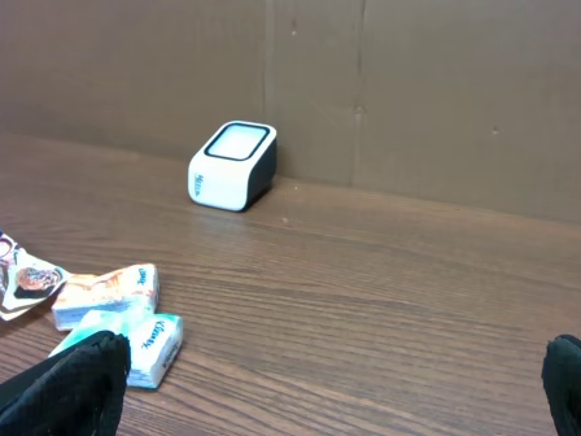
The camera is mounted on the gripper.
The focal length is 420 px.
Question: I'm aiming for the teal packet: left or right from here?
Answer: Left.

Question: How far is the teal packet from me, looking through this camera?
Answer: 31.1 cm.

